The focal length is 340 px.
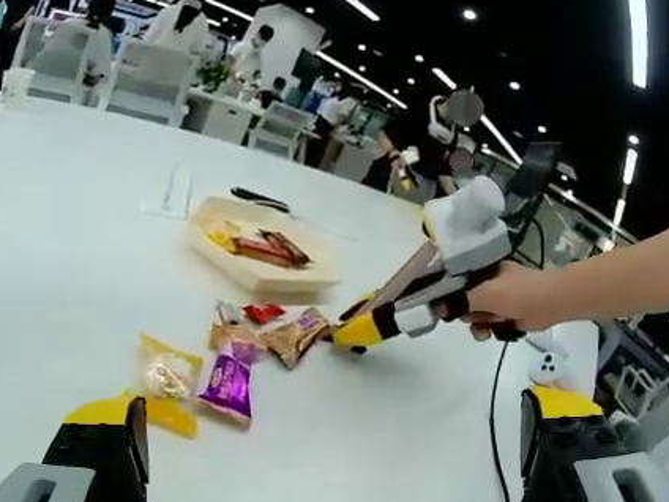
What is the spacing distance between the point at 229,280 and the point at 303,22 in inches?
233.09

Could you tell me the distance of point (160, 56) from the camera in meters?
1.331

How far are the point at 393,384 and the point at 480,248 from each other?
0.165 metres

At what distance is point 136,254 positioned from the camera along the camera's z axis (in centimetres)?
30.9

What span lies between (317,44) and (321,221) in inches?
221.39

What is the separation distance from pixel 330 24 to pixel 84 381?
6187 mm

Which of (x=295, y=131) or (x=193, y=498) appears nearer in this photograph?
(x=193, y=498)

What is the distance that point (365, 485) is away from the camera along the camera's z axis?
19.9cm

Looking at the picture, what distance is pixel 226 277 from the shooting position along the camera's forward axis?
1.183ft

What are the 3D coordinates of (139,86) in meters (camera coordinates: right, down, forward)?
(-1.029, -0.865, 1.390)

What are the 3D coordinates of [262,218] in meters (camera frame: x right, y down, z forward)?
(-0.114, -0.051, 0.520)

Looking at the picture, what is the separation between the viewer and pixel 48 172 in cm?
33.6

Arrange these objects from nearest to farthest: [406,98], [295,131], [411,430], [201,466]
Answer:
1. [201,466]
2. [411,430]
3. [295,131]
4. [406,98]

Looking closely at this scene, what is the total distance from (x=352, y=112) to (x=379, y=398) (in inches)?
206.87

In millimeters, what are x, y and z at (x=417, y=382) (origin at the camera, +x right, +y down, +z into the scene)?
(93, 147, 346)

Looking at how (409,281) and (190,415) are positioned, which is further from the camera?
(409,281)

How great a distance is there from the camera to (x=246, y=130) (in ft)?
9.055

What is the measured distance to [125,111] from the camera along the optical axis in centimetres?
141.9

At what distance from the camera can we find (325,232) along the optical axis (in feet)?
2.133

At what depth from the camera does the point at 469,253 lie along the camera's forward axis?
270 millimetres

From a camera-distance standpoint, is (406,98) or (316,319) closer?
(316,319)

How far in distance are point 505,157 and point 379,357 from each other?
578.1 cm

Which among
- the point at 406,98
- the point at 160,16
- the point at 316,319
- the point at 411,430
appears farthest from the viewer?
the point at 406,98
